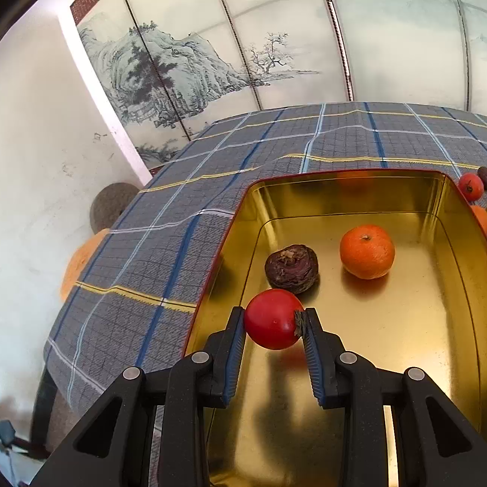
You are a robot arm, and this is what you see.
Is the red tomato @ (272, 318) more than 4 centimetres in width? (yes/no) No
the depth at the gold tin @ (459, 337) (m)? 0.111
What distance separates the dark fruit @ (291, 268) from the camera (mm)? 159
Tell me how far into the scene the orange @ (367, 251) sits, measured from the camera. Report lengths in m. 0.142
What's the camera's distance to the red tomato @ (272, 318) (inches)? 4.4
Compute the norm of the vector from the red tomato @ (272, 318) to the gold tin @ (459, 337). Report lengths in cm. 13.1
